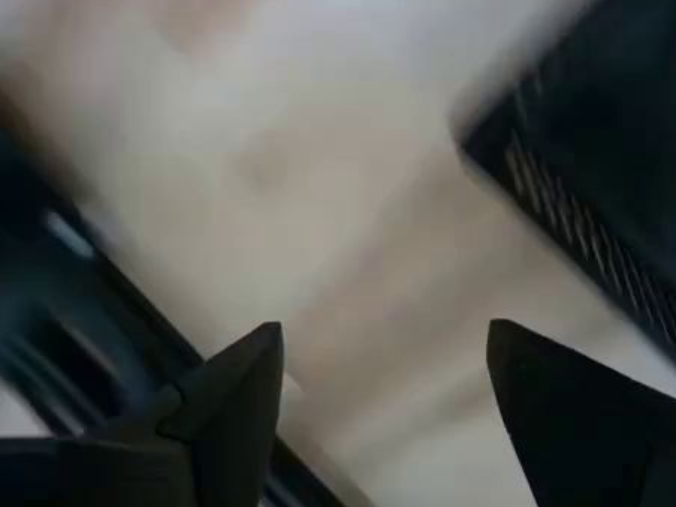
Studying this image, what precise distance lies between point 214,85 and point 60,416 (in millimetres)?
217

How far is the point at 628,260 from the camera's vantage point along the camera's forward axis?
0.616 feet

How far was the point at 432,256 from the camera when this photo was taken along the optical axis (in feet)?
0.682

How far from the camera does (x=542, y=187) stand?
186mm

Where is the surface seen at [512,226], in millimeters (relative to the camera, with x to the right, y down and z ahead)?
(70, -11, 195)

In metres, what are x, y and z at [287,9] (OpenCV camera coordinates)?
(-0.020, -0.096, 0.191)

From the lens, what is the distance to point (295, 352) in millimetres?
242

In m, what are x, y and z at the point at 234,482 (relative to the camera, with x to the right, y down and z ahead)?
(-0.016, 0.035, 0.073)

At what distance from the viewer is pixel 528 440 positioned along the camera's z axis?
86 mm

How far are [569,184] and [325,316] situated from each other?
119 millimetres

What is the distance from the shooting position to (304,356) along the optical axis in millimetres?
242

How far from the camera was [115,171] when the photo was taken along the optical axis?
0.236 meters

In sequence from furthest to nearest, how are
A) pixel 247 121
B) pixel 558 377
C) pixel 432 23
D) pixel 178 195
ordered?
pixel 178 195
pixel 247 121
pixel 432 23
pixel 558 377

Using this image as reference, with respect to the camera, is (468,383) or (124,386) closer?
(468,383)

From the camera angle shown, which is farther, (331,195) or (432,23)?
(331,195)

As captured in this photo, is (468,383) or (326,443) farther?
(326,443)

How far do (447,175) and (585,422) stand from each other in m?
0.138

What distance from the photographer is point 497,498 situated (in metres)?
0.241

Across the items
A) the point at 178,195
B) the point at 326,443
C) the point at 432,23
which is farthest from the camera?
the point at 326,443

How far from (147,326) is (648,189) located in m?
0.240

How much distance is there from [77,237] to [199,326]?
0.250ft

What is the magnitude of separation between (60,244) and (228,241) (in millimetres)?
87

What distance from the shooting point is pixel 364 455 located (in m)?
0.252
